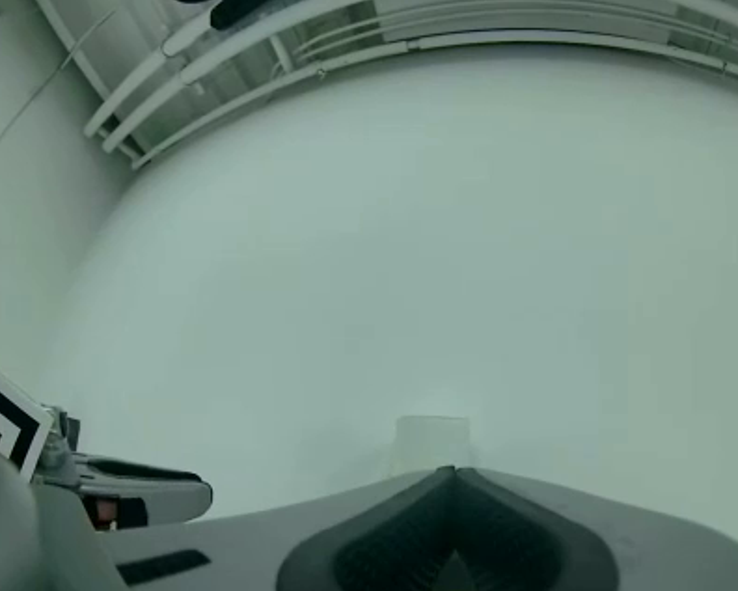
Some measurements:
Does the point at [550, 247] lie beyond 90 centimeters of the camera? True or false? false
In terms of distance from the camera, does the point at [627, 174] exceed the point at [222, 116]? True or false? false
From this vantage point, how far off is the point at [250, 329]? It's about 52.6 centimeters away.
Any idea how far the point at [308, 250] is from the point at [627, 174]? approx 68.0 centimeters
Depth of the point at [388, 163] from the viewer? It's about 65.8 centimeters away.
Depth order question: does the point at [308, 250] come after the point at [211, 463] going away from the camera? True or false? true
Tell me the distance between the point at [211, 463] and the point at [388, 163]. About 70.1 centimeters.
